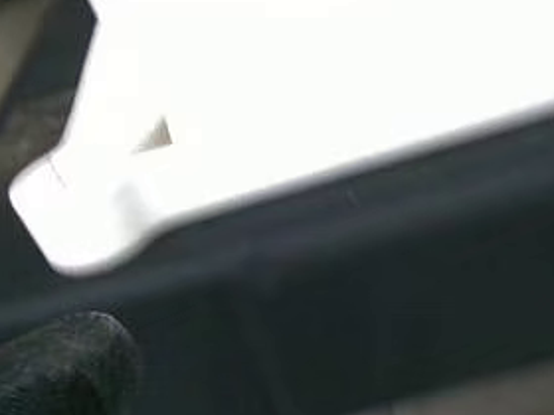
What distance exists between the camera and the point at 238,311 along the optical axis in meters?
0.318

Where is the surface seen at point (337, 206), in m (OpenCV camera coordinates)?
(0.025, 0.000, 0.330)

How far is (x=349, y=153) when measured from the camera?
12.80 inches

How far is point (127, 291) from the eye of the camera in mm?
320

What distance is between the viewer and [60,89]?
50.9 cm

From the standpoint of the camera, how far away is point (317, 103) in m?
0.324

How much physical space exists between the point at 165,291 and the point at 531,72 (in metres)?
0.171

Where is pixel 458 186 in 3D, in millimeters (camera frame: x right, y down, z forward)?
(74, -8, 325)

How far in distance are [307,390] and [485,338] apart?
0.251ft

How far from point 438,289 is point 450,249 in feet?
0.056

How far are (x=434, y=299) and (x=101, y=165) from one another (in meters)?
0.147

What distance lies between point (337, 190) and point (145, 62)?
0.175 m

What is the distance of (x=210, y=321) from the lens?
319 mm

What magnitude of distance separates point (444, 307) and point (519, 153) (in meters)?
0.071

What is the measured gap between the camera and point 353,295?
316 mm

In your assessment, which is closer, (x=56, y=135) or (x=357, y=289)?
(x=357, y=289)

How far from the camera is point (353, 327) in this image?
322mm

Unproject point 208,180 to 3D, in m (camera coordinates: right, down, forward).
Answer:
(-0.026, -0.010, 0.322)

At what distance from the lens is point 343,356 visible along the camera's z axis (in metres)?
0.327

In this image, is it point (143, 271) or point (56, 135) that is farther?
point (56, 135)

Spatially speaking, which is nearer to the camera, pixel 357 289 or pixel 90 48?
pixel 357 289
